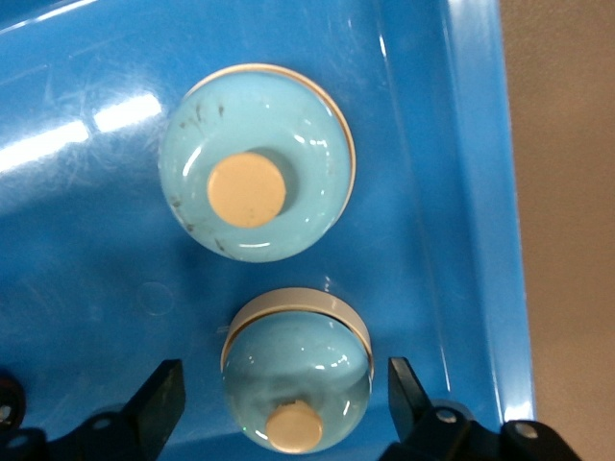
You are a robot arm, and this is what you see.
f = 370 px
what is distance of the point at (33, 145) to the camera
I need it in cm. Approx. 13.5cm
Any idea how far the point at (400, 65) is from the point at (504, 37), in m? Approx. 0.037m
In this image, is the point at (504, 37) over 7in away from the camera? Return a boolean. False
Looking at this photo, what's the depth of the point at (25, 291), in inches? Approx. 6.2in
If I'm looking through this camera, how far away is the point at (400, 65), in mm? Approx. 119mm
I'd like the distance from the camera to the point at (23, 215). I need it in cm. Approx. 14.6cm
